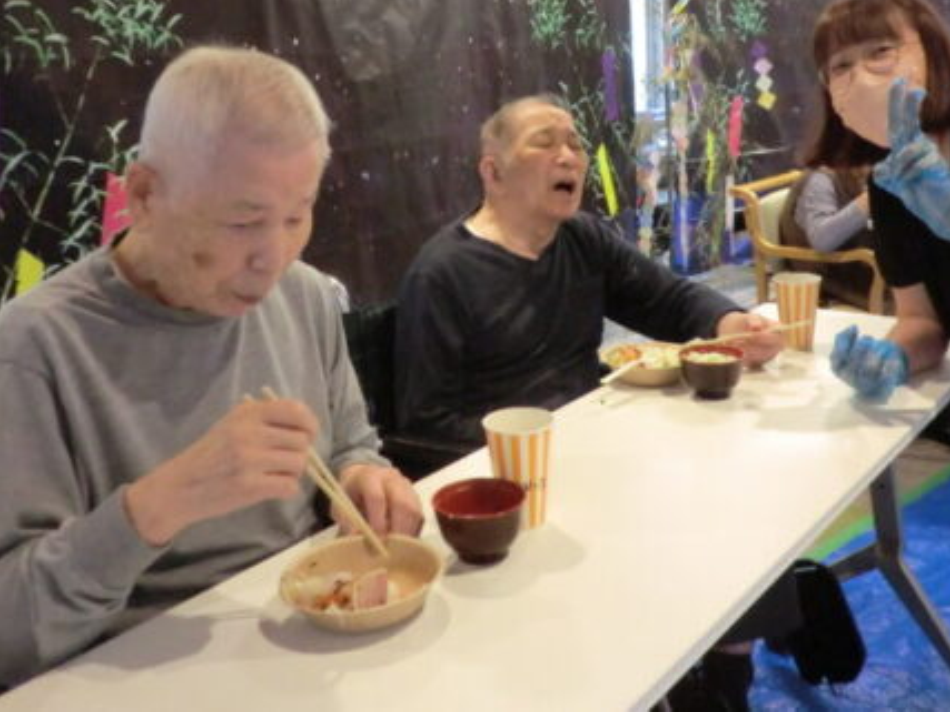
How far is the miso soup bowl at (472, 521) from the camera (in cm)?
110.6
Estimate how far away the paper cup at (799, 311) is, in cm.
178.7
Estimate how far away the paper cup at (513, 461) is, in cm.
117.9
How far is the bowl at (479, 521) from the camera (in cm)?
110.6
